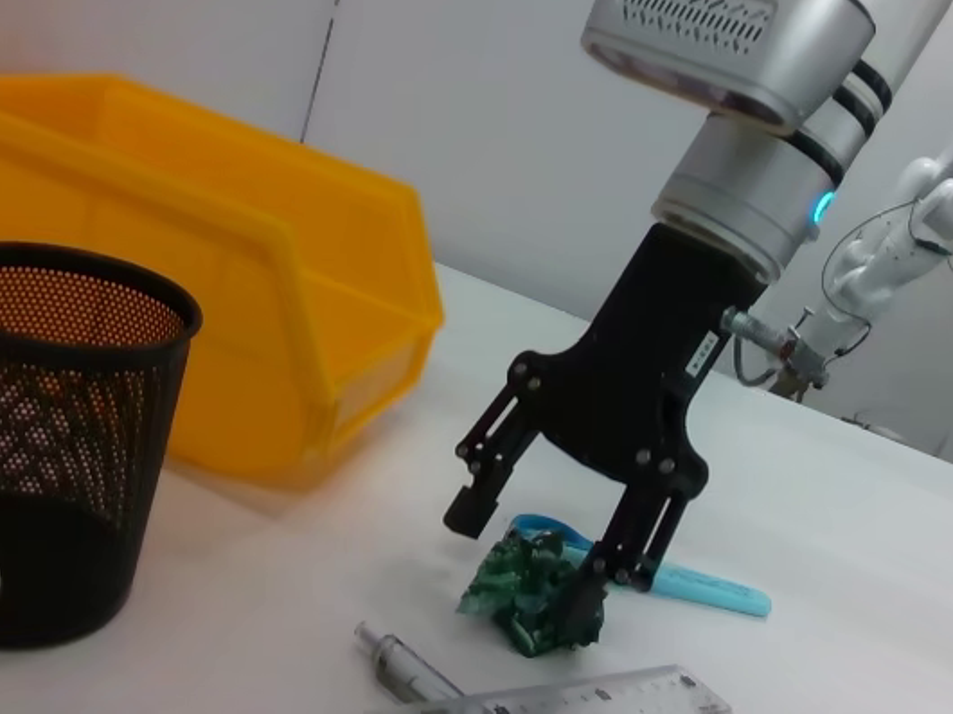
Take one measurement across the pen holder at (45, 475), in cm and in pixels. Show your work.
True span ≈ 12.6 cm
Opposite edges: (66, 249), (66, 639)
Span in the image = 639 - 249 = 390 px
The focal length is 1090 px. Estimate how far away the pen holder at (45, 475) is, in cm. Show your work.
Depth = focal length × true span / span in the image = 1090 × 12.6 / 390 = 35.2 cm
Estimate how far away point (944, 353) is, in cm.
193.9
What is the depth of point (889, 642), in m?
0.501
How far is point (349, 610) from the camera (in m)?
0.404
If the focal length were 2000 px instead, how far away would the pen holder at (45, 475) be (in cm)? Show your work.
Depth = focal length × true span / span in the image = 2000 × 12.6 / 390 = 64.6 cm
